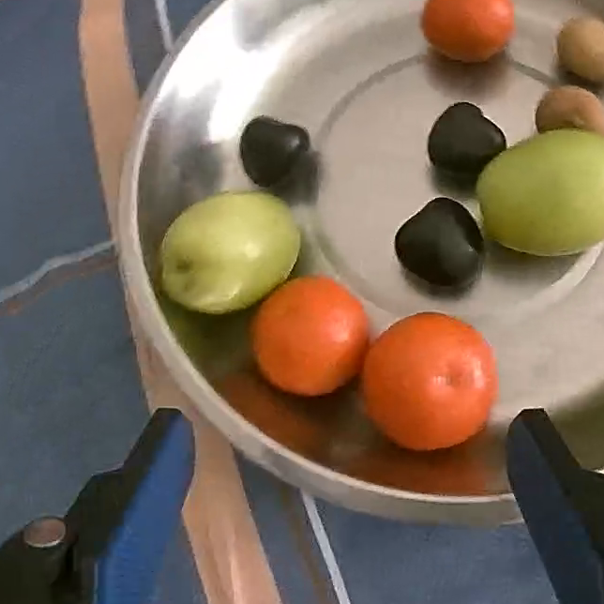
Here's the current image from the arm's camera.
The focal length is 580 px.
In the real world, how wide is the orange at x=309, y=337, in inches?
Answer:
approximately 1.4 inches
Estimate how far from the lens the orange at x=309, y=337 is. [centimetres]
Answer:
approximately 16.6 centimetres
